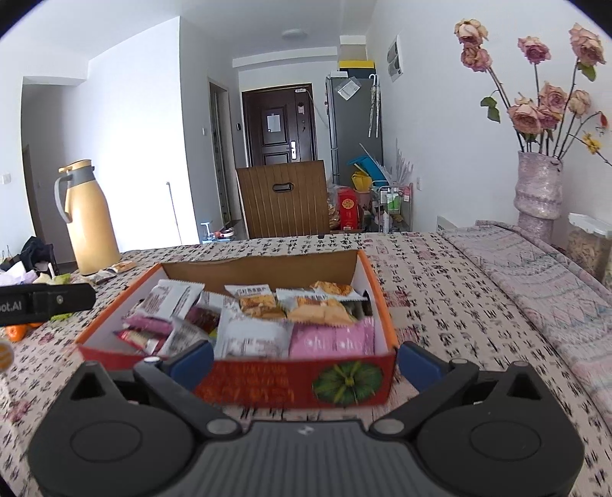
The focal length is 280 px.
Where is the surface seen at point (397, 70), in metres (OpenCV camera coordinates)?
(0.702, -1.607, 1.709)

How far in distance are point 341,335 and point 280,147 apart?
15.619ft

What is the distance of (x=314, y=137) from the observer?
14.204ft

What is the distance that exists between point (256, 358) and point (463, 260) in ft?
1.565

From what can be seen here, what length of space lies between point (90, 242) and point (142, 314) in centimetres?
52.8

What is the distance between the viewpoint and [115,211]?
2.681 m

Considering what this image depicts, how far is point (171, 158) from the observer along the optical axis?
2456mm

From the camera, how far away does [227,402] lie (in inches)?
9.46

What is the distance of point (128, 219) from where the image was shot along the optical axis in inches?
107.06

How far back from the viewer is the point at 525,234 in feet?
1.700

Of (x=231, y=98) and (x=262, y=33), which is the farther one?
(x=231, y=98)

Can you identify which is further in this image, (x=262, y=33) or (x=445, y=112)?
(x=262, y=33)

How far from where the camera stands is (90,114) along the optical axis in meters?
2.163

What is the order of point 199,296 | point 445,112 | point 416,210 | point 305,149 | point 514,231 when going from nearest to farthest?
point 199,296 < point 514,231 < point 445,112 < point 416,210 < point 305,149

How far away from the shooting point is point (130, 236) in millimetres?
2807

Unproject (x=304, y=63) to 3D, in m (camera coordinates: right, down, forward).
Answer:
(-0.046, -3.462, 3.691)

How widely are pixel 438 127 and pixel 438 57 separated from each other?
1.372 ft

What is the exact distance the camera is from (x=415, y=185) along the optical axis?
1.852 metres

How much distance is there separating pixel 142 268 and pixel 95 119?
310.8 cm

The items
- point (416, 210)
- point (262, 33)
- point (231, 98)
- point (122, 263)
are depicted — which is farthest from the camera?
point (231, 98)

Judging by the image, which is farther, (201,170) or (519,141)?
(201,170)

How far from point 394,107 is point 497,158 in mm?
1644

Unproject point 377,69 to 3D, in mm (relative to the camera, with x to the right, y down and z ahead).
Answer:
(747, -2193, 2358)
